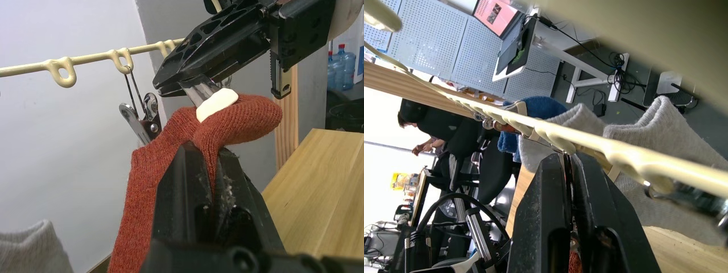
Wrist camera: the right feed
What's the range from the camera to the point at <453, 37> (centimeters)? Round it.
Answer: about 145 centimeters
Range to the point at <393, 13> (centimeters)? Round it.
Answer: about 14 centimeters
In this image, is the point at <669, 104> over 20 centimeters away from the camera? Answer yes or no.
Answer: no
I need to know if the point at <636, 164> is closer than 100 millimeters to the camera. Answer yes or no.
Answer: yes
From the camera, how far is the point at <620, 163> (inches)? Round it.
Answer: about 3 inches
